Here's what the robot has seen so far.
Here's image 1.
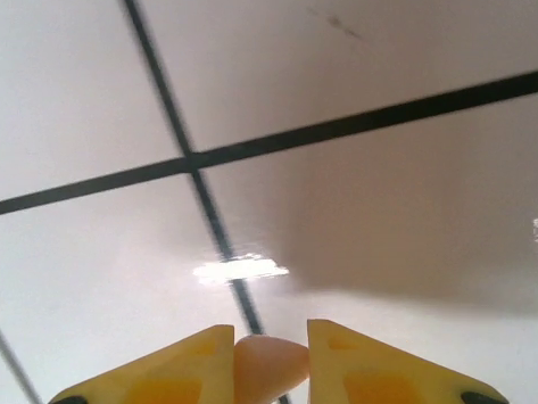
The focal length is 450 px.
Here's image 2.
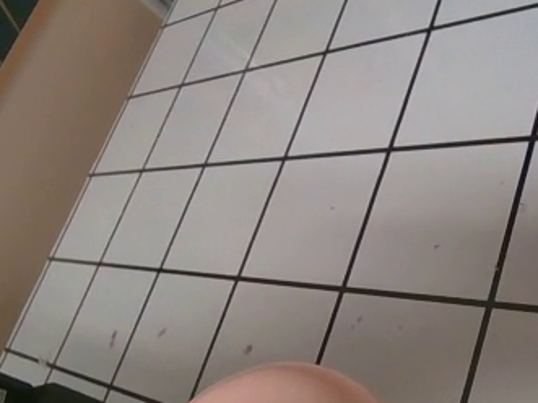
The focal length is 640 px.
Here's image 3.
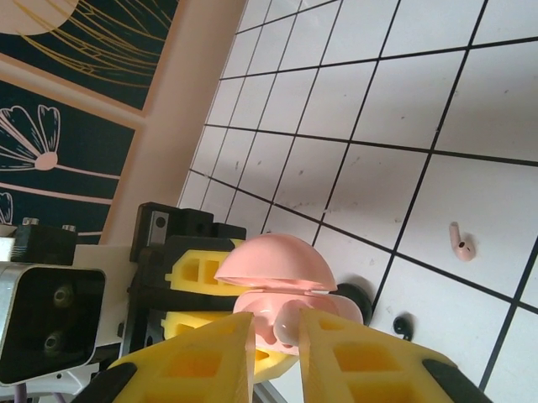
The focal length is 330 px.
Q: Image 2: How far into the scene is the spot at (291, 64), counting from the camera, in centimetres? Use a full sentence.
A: Along the camera's viewing axis, the spot at (291, 64) is 55.8 centimeters out.
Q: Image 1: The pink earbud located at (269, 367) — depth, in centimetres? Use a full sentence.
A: The camera sees the pink earbud located at (269, 367) at a depth of 9.5 centimeters.
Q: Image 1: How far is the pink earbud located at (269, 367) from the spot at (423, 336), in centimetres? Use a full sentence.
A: Measured in 3D, the distance from the pink earbud located at (269, 367) to the spot at (423, 336) is 3.7 centimeters.
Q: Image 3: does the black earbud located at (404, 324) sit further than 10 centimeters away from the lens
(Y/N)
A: Y
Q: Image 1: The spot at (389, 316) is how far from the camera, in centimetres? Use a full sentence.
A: In camera coordinates, the spot at (389, 316) has a depth of 10.5 centimeters.
